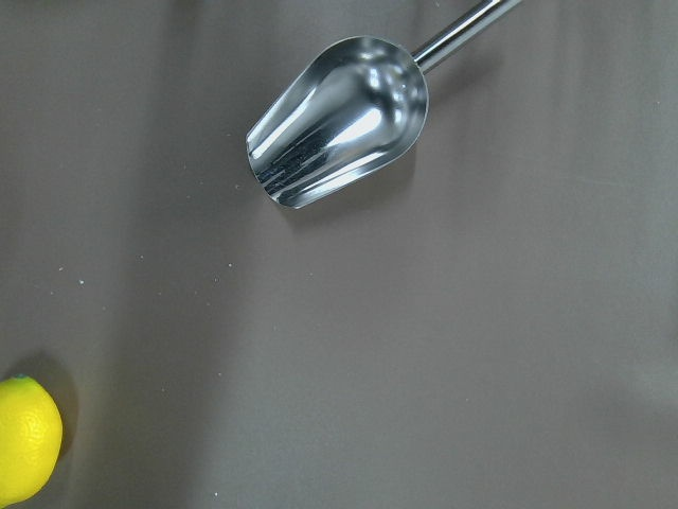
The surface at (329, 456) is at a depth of 39.1 cm.
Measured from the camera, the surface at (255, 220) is 39.6 cm away.
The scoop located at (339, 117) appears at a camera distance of 37.5 cm.
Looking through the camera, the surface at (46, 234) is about 39.0 cm away.
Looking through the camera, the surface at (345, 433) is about 39.2 cm away.
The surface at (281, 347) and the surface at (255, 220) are 10.4 cm apart.
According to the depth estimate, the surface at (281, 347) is 39.3 cm from the camera.
